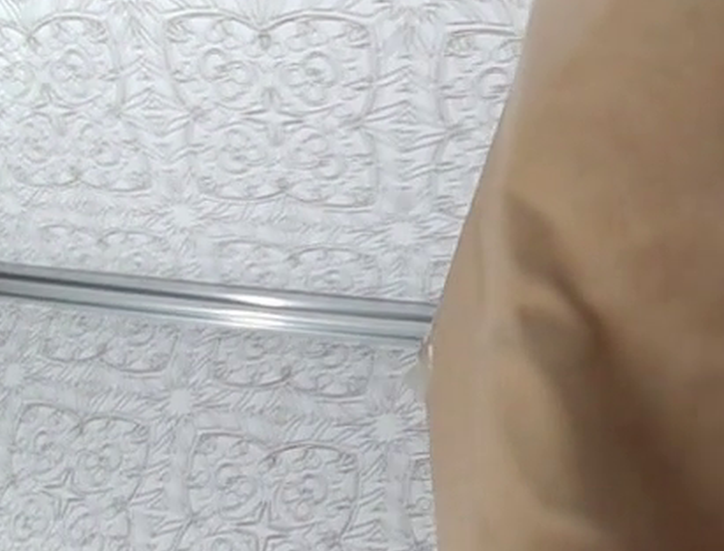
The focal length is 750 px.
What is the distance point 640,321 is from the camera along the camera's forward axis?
65mm

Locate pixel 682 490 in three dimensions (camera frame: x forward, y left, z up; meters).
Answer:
(0.056, -0.026, -0.018)

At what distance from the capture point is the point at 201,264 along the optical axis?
2.438 ft

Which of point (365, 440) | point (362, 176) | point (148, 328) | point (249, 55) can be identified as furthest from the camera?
point (148, 328)

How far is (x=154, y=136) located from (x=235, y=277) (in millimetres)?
190

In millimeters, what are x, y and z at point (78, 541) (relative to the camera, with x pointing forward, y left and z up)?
(613, 271, -237)

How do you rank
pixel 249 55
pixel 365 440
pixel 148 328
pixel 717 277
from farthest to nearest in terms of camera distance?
pixel 148 328, pixel 365 440, pixel 249 55, pixel 717 277

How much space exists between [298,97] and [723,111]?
1.667 ft

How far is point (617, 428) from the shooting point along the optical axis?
6.1cm

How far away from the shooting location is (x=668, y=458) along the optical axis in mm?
58

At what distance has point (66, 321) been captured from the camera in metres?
0.75

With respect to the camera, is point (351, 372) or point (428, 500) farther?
point (351, 372)

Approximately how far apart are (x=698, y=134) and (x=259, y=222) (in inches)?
24.50

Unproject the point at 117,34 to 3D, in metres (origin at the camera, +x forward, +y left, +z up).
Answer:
(0.527, 0.194, 0.185)

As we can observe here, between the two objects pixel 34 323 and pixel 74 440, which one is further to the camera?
pixel 34 323

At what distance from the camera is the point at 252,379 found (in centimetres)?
70.6

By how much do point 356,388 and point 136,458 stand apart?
0.22 meters

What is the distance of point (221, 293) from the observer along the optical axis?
2.445 feet

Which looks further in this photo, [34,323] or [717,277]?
[34,323]

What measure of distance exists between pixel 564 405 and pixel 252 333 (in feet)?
2.24

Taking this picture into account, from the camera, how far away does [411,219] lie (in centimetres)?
64.1

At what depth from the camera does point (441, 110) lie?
0.54 m

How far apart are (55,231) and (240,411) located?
0.28 m
